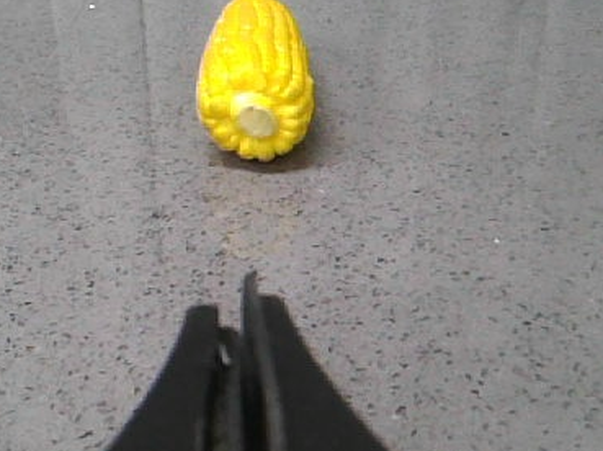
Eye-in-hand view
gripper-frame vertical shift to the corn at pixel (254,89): down by 1 in
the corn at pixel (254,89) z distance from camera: 13 in
